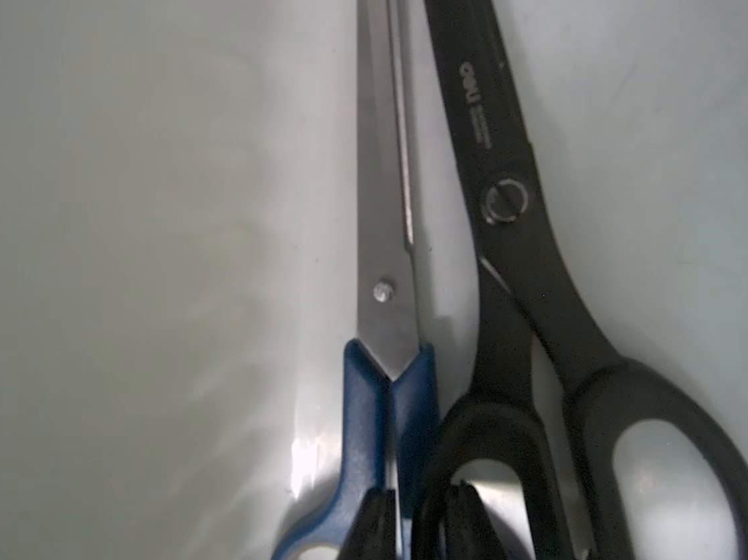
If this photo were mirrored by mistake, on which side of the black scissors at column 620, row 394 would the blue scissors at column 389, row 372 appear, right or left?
right
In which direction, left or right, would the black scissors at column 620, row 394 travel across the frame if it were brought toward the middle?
left
